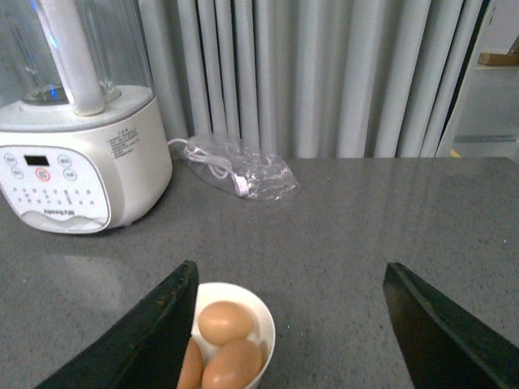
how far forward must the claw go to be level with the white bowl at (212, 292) ~0.159 m
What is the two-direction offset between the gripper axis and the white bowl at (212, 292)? 0.057 m to the left, 0.176 m down
